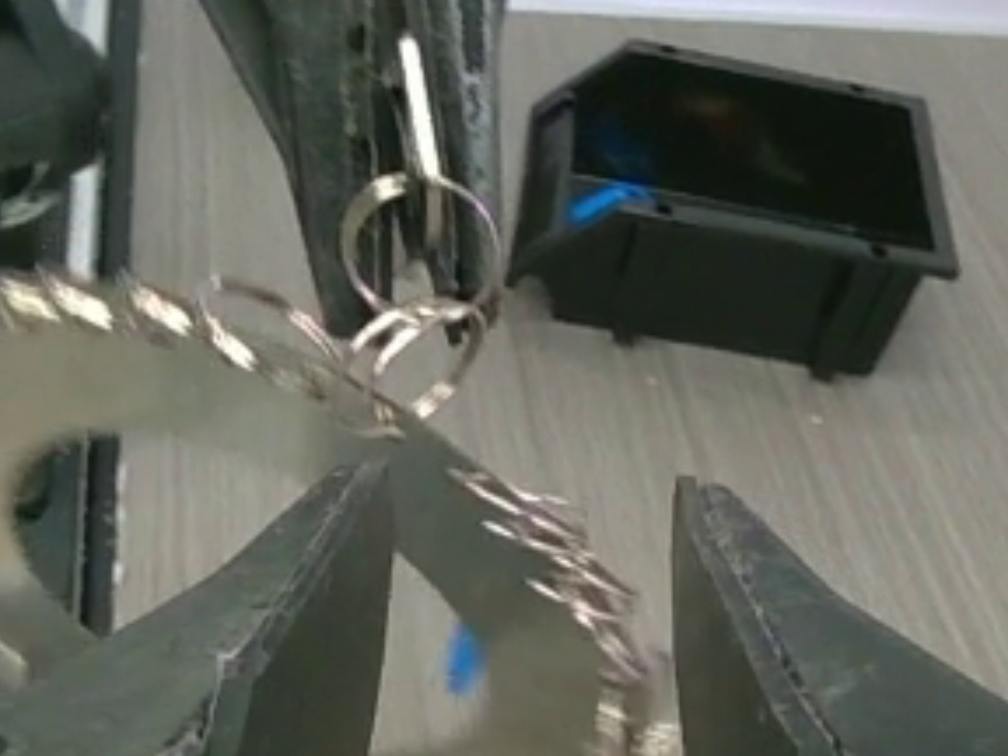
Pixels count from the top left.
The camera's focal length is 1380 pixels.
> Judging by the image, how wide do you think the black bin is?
13.2 centimetres
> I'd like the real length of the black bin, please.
18.5 centimetres
